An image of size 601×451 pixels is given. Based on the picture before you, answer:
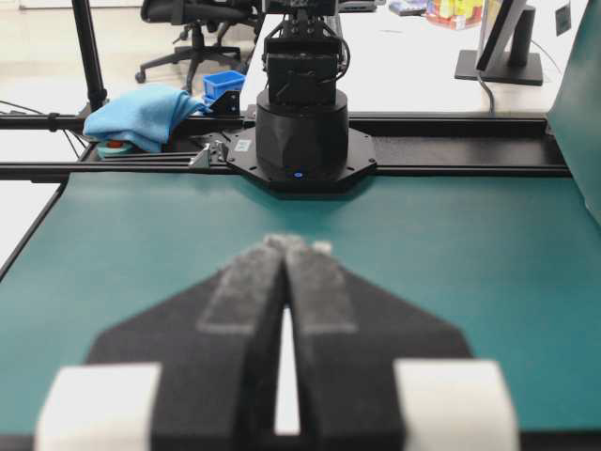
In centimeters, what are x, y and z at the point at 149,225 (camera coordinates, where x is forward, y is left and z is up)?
(70.5, 17.0, 1.0)

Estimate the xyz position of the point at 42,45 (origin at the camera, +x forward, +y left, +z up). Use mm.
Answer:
(4153, 1730, 1286)

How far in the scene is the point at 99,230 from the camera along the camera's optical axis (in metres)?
0.695

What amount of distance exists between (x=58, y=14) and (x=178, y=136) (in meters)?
4.684

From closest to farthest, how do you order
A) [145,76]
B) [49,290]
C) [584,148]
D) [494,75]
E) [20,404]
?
[20,404]
[49,290]
[584,148]
[494,75]
[145,76]

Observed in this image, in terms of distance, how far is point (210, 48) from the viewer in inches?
139.01

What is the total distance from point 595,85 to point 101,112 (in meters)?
0.633

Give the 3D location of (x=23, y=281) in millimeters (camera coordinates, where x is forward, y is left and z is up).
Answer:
(612, 274, -47)

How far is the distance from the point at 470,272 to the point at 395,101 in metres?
0.538

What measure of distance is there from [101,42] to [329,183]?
3.813 m

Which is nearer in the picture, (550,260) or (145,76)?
(550,260)

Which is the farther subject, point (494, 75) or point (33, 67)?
point (33, 67)

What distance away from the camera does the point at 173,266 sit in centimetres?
63.8

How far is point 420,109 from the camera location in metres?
1.061

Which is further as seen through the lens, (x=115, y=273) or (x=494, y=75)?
(x=494, y=75)

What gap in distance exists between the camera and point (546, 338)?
548 mm

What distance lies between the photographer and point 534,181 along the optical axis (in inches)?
32.00

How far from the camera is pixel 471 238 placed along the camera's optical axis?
0.691m

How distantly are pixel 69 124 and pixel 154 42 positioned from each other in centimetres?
343.7

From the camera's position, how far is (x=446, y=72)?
1244mm

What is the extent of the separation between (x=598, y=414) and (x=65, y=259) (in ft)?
1.710

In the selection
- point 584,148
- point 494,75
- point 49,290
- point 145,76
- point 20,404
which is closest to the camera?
point 20,404

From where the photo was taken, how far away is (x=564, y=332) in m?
0.556
